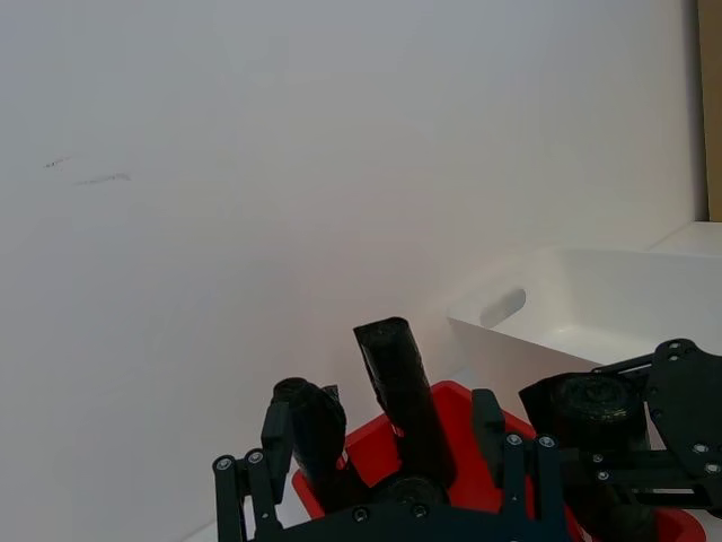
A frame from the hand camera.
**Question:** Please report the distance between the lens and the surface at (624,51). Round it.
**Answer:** 25 in

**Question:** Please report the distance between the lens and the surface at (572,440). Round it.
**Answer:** 9 in

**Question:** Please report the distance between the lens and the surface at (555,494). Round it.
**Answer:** 6 in

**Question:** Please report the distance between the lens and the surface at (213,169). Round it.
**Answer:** 16 in

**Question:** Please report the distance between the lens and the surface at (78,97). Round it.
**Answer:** 14 in

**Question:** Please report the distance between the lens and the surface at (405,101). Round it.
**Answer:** 19 in

